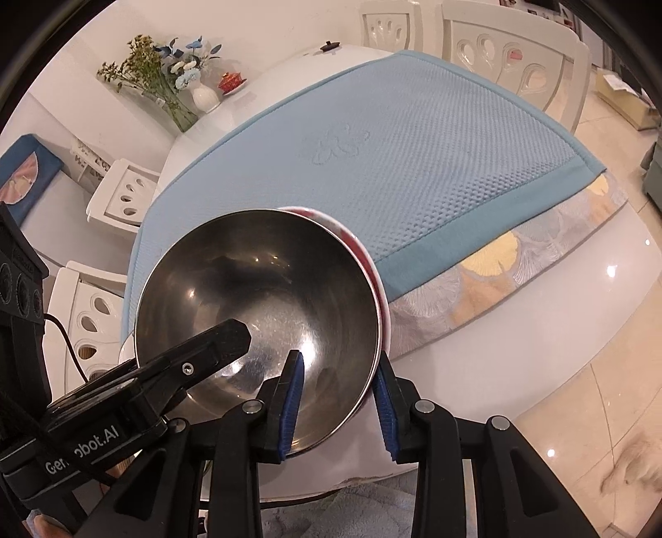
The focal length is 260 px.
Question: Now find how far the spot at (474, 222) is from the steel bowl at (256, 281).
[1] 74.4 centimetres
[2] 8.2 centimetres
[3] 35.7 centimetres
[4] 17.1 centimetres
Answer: 4

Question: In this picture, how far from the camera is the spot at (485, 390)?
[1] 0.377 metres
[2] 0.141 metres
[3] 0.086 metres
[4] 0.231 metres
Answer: 2

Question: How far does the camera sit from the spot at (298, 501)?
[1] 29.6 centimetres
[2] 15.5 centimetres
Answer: 2

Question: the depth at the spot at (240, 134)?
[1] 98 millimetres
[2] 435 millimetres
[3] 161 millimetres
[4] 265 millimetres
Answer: 2

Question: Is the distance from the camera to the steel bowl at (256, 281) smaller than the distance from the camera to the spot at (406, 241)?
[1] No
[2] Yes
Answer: 2

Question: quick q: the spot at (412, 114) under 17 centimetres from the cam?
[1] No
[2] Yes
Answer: 1

